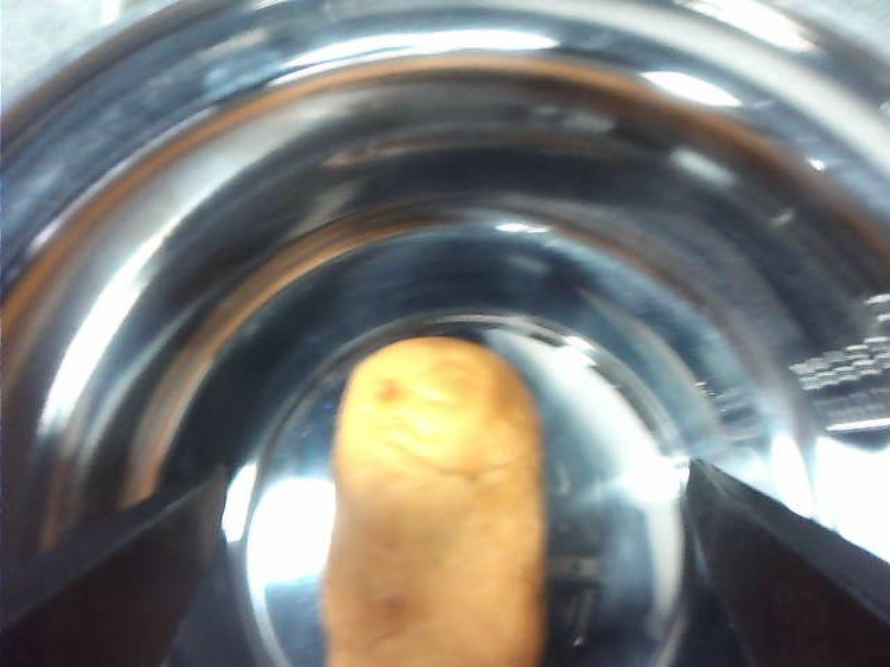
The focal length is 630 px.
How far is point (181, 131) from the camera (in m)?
0.127
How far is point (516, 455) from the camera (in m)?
0.142
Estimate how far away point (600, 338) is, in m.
0.177
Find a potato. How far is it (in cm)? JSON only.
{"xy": [434, 580], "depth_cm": 12.9}
